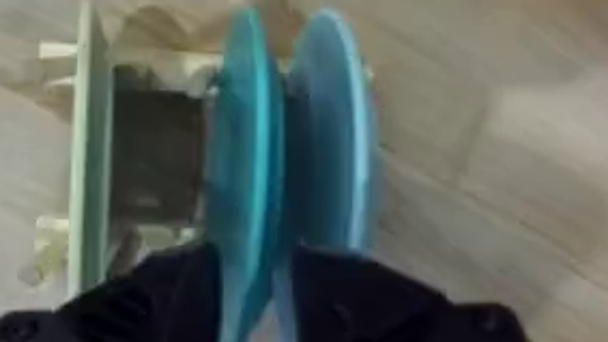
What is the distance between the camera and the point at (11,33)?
It's about 30.3 cm away.
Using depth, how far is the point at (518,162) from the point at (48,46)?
Roughly 19.2 cm.
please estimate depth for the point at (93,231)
I'd estimate 20.9 cm.
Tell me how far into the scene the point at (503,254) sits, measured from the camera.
Its depth is about 33.0 cm.
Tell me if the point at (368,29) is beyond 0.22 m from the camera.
Yes.
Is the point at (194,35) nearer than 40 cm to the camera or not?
Yes.
